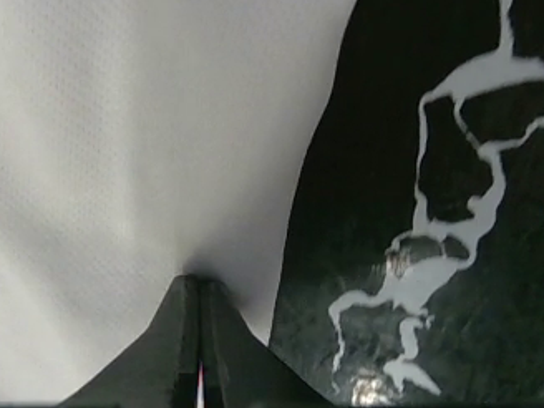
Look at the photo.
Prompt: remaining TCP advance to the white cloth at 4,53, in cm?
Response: 2.5 cm

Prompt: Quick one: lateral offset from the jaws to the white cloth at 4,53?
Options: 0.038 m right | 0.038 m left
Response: 0.038 m left

